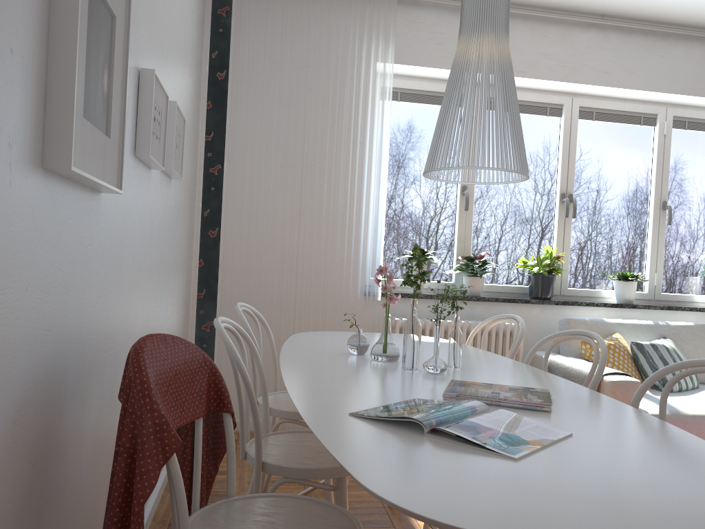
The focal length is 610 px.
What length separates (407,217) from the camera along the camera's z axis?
14.2 feet

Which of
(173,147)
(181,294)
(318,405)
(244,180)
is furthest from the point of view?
(244,180)

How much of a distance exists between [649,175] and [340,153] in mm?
2422

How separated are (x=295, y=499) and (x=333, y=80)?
9.73ft

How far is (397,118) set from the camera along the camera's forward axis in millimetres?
4311

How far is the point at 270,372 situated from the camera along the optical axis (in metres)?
3.88

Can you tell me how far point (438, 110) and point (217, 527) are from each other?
358 cm

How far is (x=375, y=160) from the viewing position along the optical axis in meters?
3.94

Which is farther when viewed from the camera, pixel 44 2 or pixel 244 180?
pixel 244 180

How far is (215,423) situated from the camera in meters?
1.60

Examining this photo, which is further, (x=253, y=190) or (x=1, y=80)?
(x=253, y=190)

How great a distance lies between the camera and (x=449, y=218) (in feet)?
14.4

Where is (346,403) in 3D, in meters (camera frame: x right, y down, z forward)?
(-0.01, 0.31, 1.48)

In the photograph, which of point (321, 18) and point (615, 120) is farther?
point (615, 120)

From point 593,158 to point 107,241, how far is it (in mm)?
3899

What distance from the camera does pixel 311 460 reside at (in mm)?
1845

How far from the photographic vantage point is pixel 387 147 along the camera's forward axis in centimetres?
396

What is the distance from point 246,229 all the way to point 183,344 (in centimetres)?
242

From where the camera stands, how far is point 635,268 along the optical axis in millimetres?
4622

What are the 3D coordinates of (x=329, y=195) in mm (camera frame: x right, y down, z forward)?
(-148, -511, 3909)

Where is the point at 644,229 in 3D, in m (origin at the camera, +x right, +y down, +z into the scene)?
(2.21, -0.34, 4.62)

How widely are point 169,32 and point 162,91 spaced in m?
0.52

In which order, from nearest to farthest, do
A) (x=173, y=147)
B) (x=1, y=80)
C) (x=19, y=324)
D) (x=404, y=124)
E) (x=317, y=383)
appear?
(x=1, y=80) < (x=19, y=324) < (x=317, y=383) < (x=173, y=147) < (x=404, y=124)
